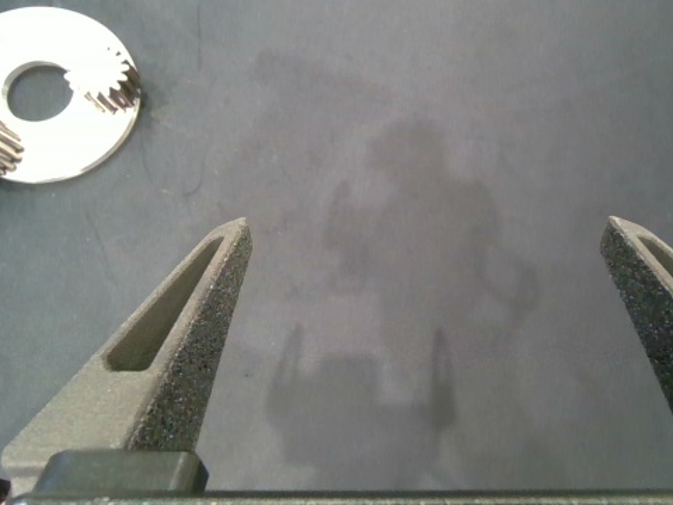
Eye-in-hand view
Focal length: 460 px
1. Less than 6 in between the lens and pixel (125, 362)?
Yes
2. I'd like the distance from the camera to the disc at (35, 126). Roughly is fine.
Approximately 36 cm
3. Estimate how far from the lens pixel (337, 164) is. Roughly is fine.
Approximately 36 cm
